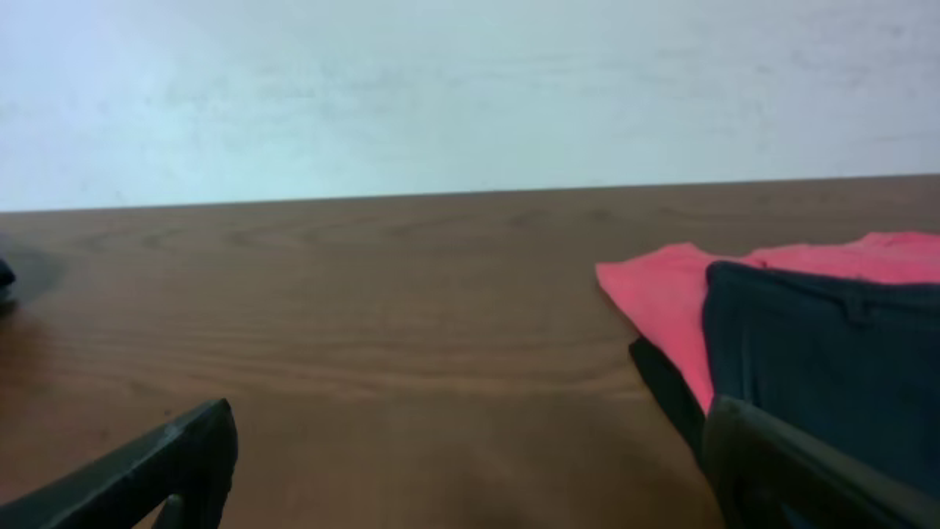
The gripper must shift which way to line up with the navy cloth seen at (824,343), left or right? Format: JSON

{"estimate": "right"}

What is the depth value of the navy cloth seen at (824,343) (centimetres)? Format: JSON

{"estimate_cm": 31.4}

